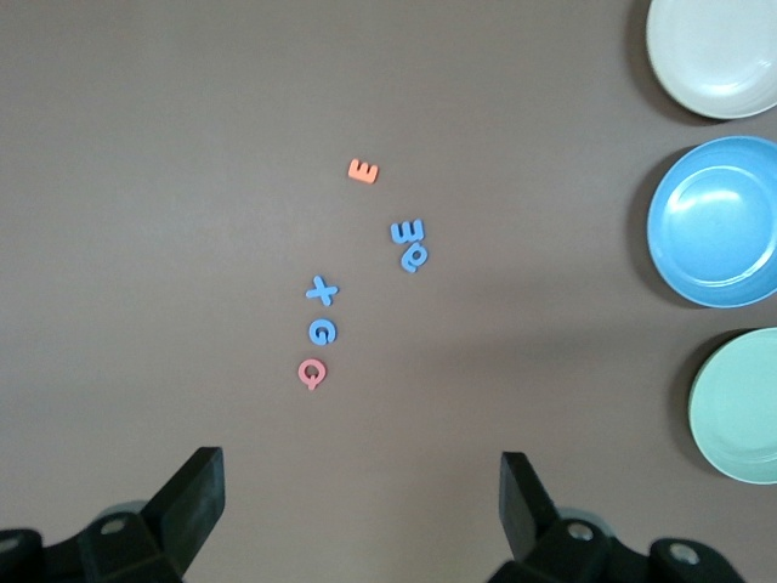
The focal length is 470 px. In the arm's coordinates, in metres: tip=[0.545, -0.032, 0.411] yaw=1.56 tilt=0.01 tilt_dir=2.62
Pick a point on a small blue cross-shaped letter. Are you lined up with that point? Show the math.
Small blue cross-shaped letter: pixel (322, 292)
Where the gripper would land: (383, 320)
Error right in the picture ≈ -0.072 m
Error up in the picture ≈ 0.036 m
Picture right, in the arm's axes = (cos(yaw), sin(yaw)) = (cos(1.56), sin(1.56)) = (0.011, 1.000)
Picture up, in the arm's axes = (-sin(yaw), cos(yaw)) = (-1.000, 0.011)
Move = error right × picture right + error up × picture up = -0.072 × (0.011, 1.000) + 0.036 × (-1.000, 0.011) = (-0.037, -0.072) m
Goal = tip + move = (0.545, -0.032) + (-0.037, -0.072) = (0.508, -0.104) m
Length of the move = √((-0.037)² + (-0.072)²) = 0.081 m
Lined up (within 0.02 m)? 0.081 ≥ 0.02, so no
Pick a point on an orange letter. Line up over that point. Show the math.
Orange letter: pixel (359, 170)
Where the gripper would land: (383, 320)
Error right in the picture ≈ -0.023 m
Error up in the picture ≈ 0.179 m
Picture right, in the arm's axes = (cos(yaw), sin(yaw)) = (cos(1.56), sin(1.56)) = (0.011, 1.000)
Picture up, in the arm's axes = (-sin(yaw), cos(yaw)) = (-1.000, 0.011)
Move = error right × picture right + error up × picture up = -0.023 × (0.011, 1.000) + 0.179 × (-1.000, 0.011) = (-0.179, -0.021) m
Goal = tip + move = (0.545, -0.032) + (-0.179, -0.021) = (0.366, -0.053) m
Length of the move = √((-0.179)² + (-0.021)²) = 0.180 m
Lined up to begin with (within 0.02 m)? 0.180 ≥ 0.02, so no
